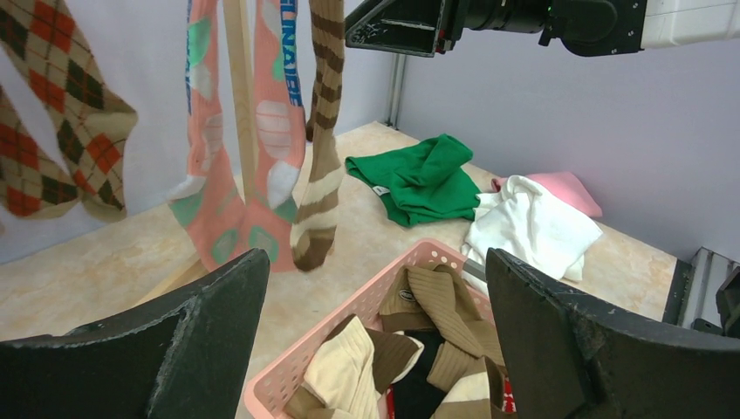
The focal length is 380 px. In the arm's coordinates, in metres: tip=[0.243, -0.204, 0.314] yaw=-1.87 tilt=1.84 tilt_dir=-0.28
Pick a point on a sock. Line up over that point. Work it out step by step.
Sock: at (314, 224)
Where the gripper would land: below the image
Offset right in the image ≈ -0.052 m
Offset up in the image ≈ 0.191 m
Image right, in the arm's axes = (cos(yaw), sin(yaw)) = (cos(-1.87), sin(-1.87)) = (-0.295, -0.956)
Image up, in the arm's axes = (-sin(yaw), cos(yaw)) = (0.956, -0.295)
Move = offset right · image right + offset up · image up = -0.052 · (-0.295, -0.956) + 0.191 · (0.956, -0.295) = (0.198, -0.007) m
Target = tip + move = (0.243, -0.204) + (0.198, -0.007) = (0.441, -0.211) m
Length of the move = √(0.198² + (-0.007)²) = 0.198 m
Lined up to begin with (within 0.02 m)? 0.198 ≥ 0.02, so no
